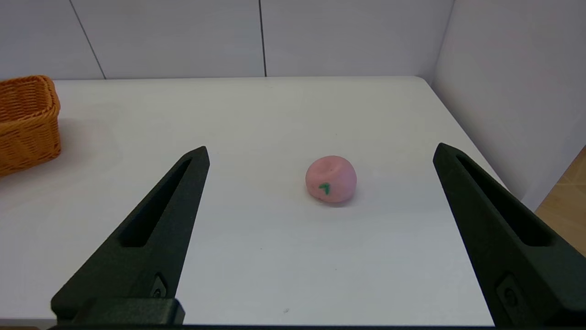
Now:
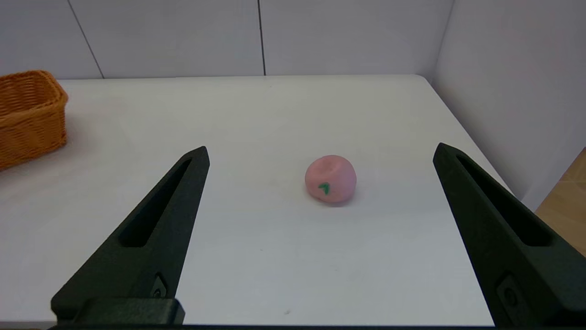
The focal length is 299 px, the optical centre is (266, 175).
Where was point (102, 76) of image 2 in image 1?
[104, 76]
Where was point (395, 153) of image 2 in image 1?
[395, 154]
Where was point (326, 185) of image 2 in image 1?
[326, 185]
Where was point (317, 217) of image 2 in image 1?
[318, 217]
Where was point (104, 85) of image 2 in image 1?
[105, 85]
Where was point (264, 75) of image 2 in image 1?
[265, 76]
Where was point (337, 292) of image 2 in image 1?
[337, 292]
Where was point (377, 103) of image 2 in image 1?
[377, 104]
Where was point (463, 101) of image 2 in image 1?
[462, 102]
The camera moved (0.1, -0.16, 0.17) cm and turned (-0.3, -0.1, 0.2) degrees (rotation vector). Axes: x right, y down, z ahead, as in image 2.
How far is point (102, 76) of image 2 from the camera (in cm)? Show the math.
In image 1: (104, 76)
Lens distortion: too large to triangulate
Estimated depth: about 65.0 cm
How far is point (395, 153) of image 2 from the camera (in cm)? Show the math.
In image 1: (395, 154)
Lens distortion: small
Without the rotation = (395, 154) rotated by (0.3, 0.1, -0.2) degrees = (396, 152)
Parallax in x = 396 - 395 = 1 px, too small to triangulate
Estimated depth: about 44.5 cm
